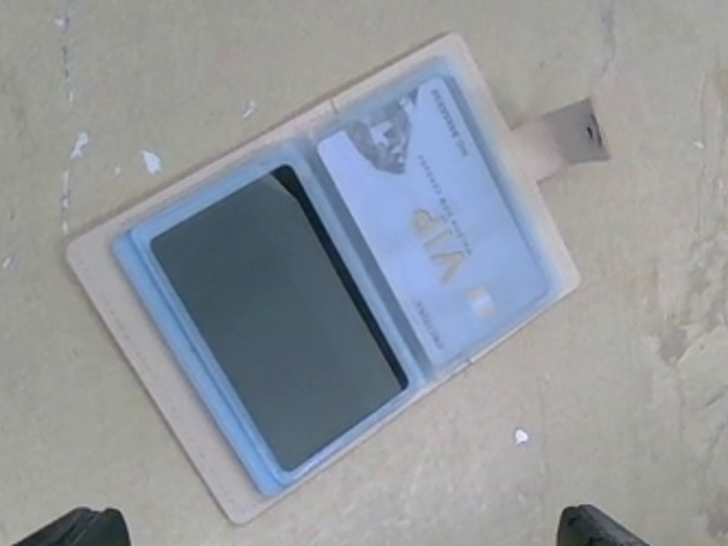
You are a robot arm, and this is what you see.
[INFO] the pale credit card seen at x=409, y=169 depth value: 12.6 in
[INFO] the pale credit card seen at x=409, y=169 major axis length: 3.5 in
